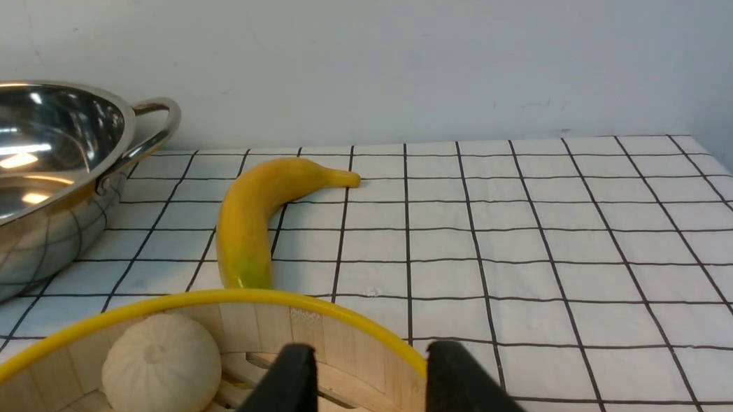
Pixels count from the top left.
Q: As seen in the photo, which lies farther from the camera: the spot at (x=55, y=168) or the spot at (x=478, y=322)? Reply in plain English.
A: That's the spot at (x=55, y=168).
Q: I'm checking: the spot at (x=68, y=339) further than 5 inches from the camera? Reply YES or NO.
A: YES
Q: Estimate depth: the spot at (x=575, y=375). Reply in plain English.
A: About 13.2 inches from the camera.
